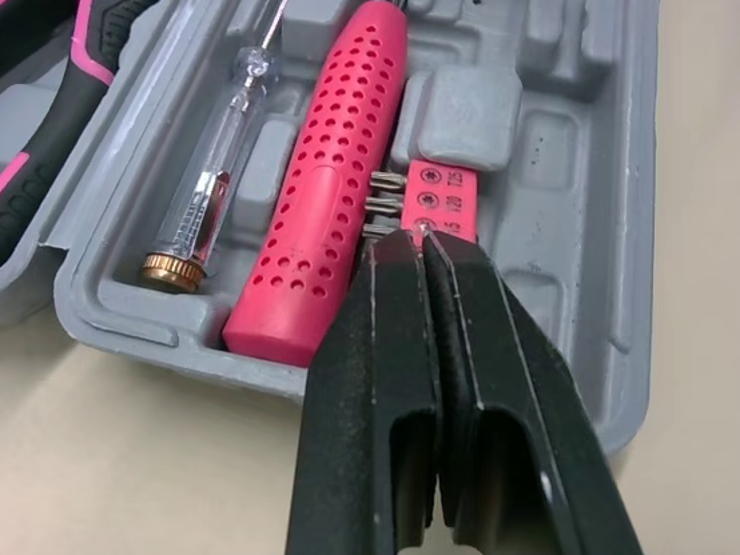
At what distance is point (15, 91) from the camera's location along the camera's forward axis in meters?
0.150

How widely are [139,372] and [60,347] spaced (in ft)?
0.068

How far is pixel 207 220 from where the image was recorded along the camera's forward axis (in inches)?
4.73

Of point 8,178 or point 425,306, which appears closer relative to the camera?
point 425,306

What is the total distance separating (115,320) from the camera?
0.103 meters

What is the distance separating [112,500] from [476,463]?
81 mm

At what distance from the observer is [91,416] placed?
0.114 m

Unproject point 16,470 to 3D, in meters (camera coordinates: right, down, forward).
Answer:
(-0.073, 0.040, 0.111)

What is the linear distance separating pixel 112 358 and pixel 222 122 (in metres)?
0.063

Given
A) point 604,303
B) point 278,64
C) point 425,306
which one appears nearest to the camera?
point 425,306

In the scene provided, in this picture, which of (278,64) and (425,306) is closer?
(425,306)

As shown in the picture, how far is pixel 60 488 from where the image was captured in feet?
0.355

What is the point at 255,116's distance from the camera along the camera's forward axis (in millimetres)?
137

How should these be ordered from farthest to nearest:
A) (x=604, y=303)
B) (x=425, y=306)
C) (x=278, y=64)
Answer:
(x=278, y=64) > (x=604, y=303) > (x=425, y=306)

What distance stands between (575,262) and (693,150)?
50 millimetres

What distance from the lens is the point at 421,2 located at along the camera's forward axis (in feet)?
0.492

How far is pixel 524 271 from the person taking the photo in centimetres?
11.4

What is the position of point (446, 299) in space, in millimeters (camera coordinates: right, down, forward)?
(11, 3, 74)

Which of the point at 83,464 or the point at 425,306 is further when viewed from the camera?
the point at 83,464

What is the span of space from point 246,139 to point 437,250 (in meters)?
0.066

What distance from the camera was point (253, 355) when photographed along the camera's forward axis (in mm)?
102

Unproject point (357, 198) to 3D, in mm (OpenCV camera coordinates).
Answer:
(-3, -18, 118)
